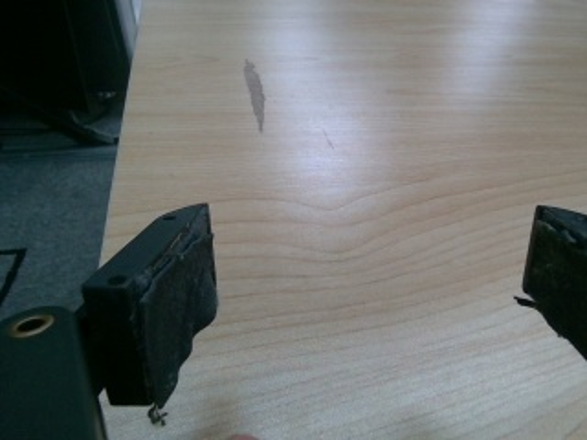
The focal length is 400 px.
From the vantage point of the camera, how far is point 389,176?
195mm

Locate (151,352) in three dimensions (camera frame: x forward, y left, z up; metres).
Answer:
(0.070, 0.024, -0.023)

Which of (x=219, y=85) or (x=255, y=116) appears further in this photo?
(x=219, y=85)

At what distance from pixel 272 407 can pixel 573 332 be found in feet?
0.264

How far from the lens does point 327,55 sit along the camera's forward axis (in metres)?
0.296

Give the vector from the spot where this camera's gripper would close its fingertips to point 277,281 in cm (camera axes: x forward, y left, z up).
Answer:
(3.5, 2.6, -1.5)

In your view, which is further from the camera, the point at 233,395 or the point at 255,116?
the point at 255,116

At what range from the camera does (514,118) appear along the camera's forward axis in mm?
248

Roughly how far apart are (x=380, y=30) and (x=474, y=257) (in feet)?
0.850

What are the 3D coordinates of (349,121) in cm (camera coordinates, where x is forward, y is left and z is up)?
(23.0, -3.3, 5.7)

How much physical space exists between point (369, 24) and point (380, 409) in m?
0.333

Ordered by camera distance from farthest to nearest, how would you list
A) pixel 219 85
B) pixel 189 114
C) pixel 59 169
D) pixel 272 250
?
pixel 59 169 → pixel 219 85 → pixel 189 114 → pixel 272 250

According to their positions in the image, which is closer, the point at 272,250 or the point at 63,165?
the point at 272,250

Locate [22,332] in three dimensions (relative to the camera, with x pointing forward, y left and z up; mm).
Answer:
(66, 42, -18)

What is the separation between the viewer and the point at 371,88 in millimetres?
262

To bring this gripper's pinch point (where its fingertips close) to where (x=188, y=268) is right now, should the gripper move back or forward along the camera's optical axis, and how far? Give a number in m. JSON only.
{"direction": "back", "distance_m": 0.029}

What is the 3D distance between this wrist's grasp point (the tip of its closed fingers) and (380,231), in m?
0.058

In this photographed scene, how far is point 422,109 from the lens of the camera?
247 millimetres

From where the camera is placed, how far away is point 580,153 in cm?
22.4

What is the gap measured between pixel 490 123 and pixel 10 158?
1.397 meters

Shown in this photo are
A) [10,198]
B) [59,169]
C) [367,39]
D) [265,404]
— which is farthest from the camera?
[59,169]

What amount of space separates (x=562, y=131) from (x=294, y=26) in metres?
0.221

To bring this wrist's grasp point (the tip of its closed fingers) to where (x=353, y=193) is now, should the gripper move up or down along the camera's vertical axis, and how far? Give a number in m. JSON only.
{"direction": "up", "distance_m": 0.020}

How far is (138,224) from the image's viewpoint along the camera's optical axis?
163mm

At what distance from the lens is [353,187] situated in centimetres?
18.8

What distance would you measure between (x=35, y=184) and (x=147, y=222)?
3.993ft

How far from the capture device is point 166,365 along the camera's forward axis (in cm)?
7.5
